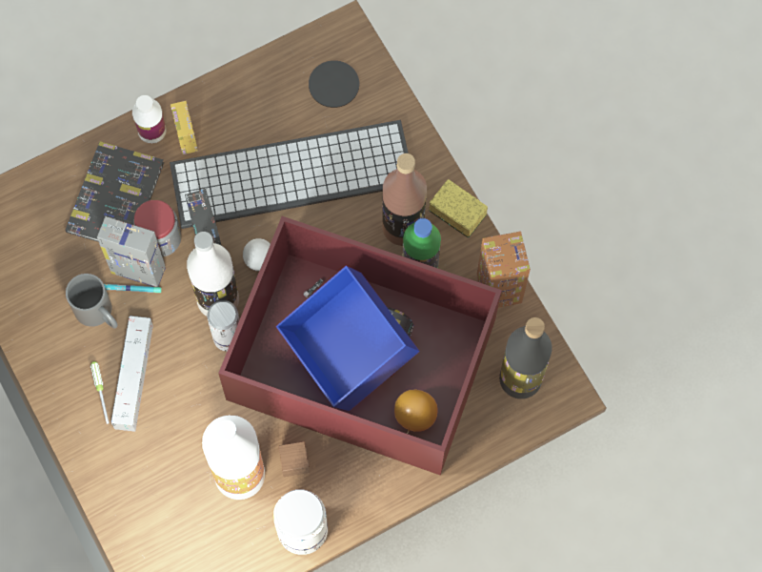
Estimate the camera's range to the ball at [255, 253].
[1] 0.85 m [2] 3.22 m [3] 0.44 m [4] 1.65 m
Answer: [2] 3.22 m
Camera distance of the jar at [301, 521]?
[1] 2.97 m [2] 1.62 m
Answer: [1] 2.97 m
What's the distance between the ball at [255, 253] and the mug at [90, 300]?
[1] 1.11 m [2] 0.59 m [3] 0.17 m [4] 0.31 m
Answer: [4] 0.31 m
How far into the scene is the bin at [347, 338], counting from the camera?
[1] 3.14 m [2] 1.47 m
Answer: [1] 3.14 m
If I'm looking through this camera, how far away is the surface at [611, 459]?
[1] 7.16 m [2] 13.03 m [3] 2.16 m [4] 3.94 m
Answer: [4] 3.94 m
